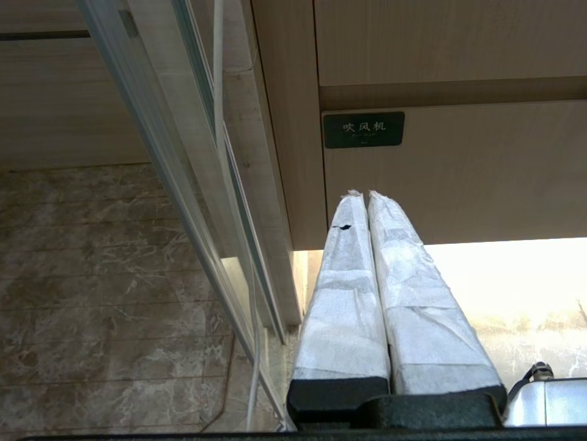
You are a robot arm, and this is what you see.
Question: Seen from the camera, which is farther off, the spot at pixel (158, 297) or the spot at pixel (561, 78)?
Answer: the spot at pixel (158, 297)

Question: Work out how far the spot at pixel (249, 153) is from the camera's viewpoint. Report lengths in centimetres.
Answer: 45.2 cm

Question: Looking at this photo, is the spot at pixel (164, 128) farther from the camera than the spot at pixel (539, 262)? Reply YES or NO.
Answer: NO

